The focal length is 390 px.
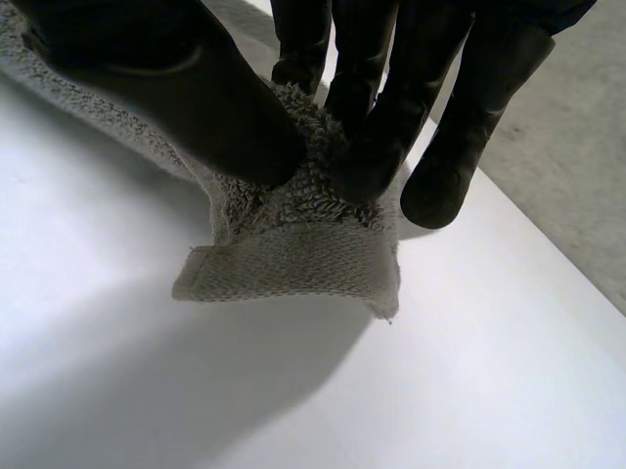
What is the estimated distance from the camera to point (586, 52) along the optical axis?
51.6cm

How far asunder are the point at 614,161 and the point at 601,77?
0.115 m

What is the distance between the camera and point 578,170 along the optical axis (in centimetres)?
55.3

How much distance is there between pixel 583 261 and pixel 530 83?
278mm

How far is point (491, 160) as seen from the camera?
62.1 cm

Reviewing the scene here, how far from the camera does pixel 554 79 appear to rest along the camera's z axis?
54.5cm

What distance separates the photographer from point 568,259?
0.585 meters

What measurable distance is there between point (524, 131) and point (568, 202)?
0.125m

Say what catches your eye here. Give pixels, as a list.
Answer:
- flat woven hem (293, 259)

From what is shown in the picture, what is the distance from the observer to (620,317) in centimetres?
54.6

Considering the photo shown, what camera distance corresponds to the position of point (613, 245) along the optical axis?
1.799 ft

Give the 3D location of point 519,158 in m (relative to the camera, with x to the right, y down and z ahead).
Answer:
(0.327, -0.113, 0.596)

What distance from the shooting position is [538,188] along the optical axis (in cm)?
58.9

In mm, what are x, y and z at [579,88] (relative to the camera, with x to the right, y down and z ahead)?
(375, -199, 529)

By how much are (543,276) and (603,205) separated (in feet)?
0.530
